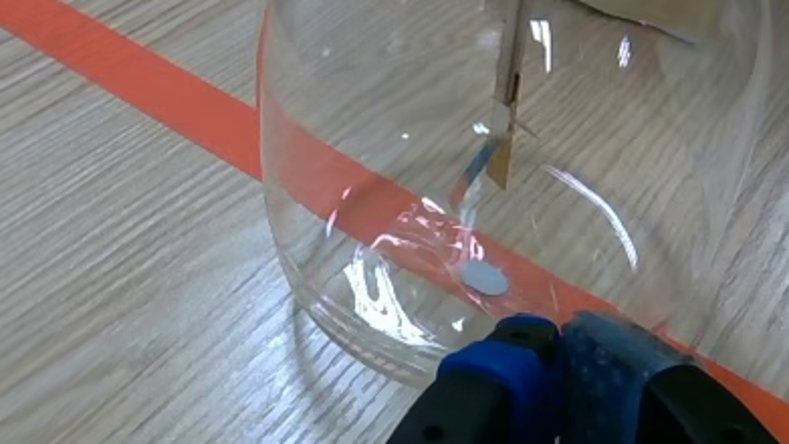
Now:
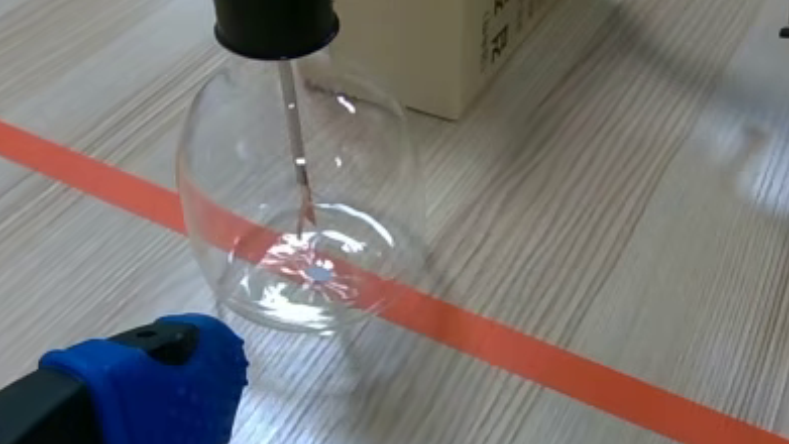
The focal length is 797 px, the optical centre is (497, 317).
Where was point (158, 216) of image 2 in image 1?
[207, 137]
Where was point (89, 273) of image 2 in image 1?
[69, 221]
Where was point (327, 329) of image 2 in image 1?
hidden
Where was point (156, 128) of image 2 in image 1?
out of view
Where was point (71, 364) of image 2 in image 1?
on the gripper
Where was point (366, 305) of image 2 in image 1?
hidden
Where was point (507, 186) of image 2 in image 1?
out of view
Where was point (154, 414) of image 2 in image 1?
on the gripper
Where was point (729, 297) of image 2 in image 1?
out of view
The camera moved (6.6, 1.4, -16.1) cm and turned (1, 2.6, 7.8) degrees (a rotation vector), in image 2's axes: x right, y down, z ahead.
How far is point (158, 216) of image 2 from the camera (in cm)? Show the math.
In image 1: (207, 137)
Lens distortion: small
Corrected for the turn = (207, 137) rotated by (-1, -2.6, -7.8) degrees = (145, 192)
Shift in y = 192 − 216 = -24 px
Pixels from centre = 192 − 317 = -125 px
Depth = (focal length × move down − pixels from centre × move ahead) / shift = (797 × 1.4 − (-125) × (-16.1)) / (-24) = (1115.8 − 2012.5) / (-24) = -896.7 / (-24) = 37.4 cm
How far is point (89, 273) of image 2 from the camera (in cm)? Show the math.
In image 1: (69, 221)
Lens distortion: small
Corrected for the turn = (69, 221) rotated by (-1, -2.6, -7.8) degrees = (13, 296)
Shift in x = 13 − 89 = -76 px
Pixels from centre = 13 − 497 = -484 px
Depth = (focal length × move right − pixels from centre × move ahead) / shift = (797 × 6.6 − (-484) × (-16.1)) / (-76) = (5260.2 − 7792.4) / (-76) = -2532.2 / (-76) = 33.3 cm
